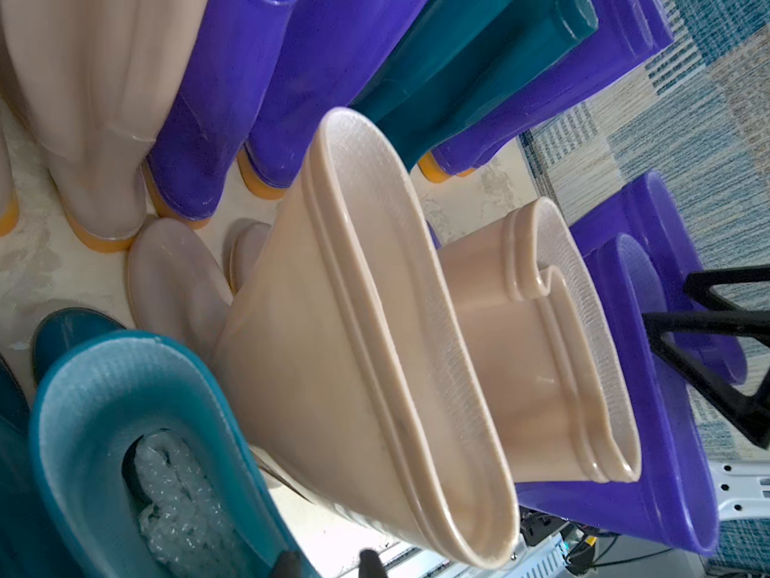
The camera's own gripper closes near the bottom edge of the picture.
<question>Where does the beige boot seen at 524,297 sit relative to the end effector, in its frame, along all three axes? Give it in millimetres. A rough figure will do.</question>
<answer>Right by 100 mm, up by 15 mm, forward by 134 mm</answer>
